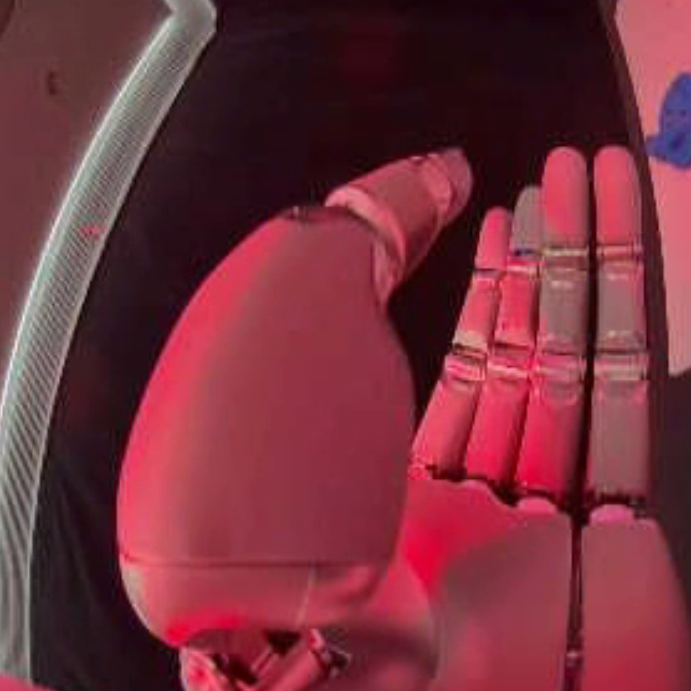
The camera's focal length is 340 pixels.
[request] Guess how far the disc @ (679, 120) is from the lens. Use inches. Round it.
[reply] 5 in, roughly.
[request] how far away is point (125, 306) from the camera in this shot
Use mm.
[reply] Roughly 1186 mm.
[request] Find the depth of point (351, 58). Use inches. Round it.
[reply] It's 39 in away.
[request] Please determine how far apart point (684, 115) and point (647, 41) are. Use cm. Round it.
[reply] Approximately 13 cm.
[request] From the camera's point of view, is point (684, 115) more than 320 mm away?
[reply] no
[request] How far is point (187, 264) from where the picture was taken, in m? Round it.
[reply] Estimated at 1.06 m.
